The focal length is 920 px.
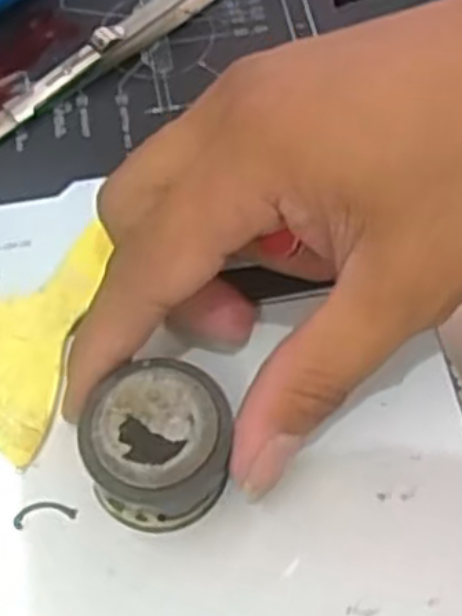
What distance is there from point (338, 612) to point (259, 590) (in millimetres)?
20

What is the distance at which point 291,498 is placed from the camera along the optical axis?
0.24 m

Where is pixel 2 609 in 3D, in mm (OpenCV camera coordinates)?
(-57, 75, 234)

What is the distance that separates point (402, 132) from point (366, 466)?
93mm

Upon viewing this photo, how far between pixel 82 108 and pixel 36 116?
0.02 metres

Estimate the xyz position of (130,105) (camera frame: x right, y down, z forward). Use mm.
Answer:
(-34, -70, 310)

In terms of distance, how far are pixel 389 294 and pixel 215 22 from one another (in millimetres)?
160

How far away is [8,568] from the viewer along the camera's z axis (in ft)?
0.78

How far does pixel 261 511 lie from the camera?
0.791 feet

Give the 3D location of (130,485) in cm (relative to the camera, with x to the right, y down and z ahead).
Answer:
(-2.4, 4.3, 22.5)

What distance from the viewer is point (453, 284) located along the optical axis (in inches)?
8.41

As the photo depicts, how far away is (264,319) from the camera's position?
0.27 meters

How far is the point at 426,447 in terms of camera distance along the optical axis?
0.25 m

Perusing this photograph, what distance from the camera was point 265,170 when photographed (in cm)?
20.8

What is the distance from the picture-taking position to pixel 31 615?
233 mm

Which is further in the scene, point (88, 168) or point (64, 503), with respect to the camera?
point (88, 168)

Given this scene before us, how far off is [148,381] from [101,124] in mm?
108

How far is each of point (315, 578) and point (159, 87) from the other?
17.1 centimetres

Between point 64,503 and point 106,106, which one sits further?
point 106,106

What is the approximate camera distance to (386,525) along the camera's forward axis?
24.2 centimetres
